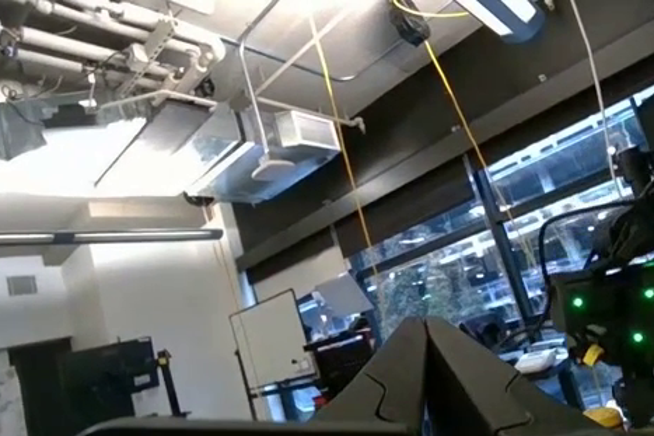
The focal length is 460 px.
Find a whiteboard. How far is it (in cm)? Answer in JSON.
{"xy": [268, 327], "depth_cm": 443.1}
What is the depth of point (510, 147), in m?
3.363
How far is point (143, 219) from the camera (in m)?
4.372
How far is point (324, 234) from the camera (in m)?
4.389
